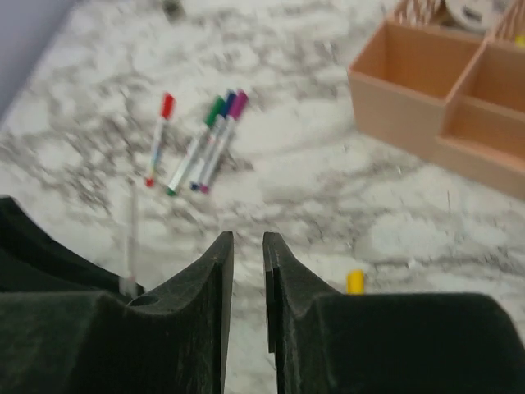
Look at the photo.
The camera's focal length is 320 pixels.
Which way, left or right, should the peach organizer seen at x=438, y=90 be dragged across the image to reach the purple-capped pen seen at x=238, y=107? left
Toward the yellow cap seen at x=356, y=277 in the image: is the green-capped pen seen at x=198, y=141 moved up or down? down
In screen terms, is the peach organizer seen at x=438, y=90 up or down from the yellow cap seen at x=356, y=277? up
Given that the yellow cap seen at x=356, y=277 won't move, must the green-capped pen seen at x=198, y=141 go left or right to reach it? right
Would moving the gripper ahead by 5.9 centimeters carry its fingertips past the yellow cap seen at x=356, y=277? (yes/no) yes
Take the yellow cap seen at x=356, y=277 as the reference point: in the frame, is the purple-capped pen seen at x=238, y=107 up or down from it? up
